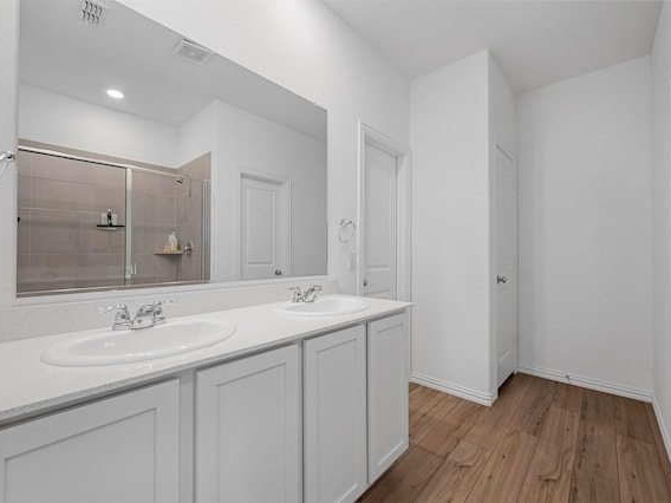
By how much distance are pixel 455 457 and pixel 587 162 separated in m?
2.61

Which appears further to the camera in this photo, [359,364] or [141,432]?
[359,364]

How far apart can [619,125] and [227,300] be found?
3.30 m

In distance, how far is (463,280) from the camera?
2.56 m

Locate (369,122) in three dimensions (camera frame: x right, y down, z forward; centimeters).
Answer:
(25, -98, 241)

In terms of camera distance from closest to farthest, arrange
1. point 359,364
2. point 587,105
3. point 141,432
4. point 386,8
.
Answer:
point 141,432 → point 359,364 → point 386,8 → point 587,105

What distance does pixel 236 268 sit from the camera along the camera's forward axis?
62.8 inches

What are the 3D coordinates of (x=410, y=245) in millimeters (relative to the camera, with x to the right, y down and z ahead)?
(678, -60, 2890)

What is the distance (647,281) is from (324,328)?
2.82m

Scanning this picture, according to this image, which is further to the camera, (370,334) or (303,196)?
(303,196)

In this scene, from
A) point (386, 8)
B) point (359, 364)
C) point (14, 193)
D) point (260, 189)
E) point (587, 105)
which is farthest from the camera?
point (587, 105)

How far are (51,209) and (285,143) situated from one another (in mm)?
1137

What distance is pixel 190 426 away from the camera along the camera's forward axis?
0.85 metres

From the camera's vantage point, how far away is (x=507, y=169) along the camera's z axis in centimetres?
287

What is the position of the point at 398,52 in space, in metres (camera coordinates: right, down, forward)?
(0.50, -1.59, 2.54)

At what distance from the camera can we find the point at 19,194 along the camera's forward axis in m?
1.02

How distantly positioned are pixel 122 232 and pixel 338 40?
6.06 feet

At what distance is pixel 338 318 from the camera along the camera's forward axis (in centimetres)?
133

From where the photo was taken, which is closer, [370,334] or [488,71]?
[370,334]

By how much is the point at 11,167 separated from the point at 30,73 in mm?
324

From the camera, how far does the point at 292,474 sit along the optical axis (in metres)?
1.10

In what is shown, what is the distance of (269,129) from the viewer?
1.77 metres

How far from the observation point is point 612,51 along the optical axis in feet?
8.06
